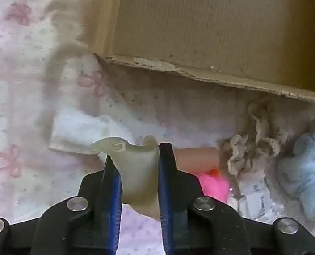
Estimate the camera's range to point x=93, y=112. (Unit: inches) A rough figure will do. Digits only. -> 8
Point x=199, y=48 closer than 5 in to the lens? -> No.
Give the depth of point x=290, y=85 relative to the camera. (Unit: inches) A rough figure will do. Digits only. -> 11
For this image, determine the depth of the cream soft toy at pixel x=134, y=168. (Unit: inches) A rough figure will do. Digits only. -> 5
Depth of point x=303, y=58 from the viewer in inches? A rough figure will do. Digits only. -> 11
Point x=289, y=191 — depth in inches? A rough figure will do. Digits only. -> 10
